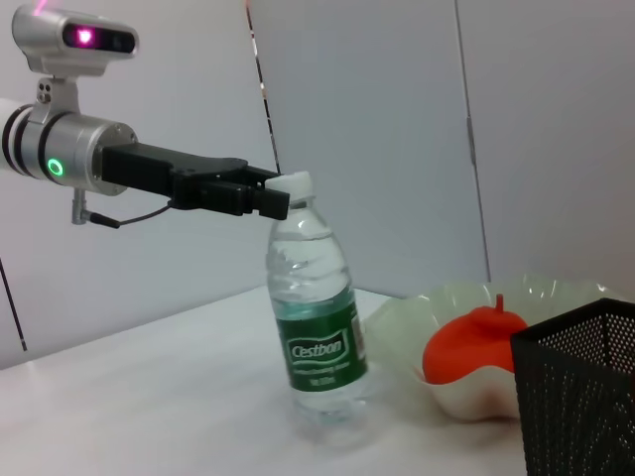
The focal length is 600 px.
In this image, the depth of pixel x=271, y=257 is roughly 47 centimetres.
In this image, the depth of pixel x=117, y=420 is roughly 55 centimetres.
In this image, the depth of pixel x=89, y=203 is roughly 81 centimetres.
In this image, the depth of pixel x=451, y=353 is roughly 44 centimetres.
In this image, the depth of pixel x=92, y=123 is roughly 42 centimetres.
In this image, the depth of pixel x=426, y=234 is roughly 69 centimetres.
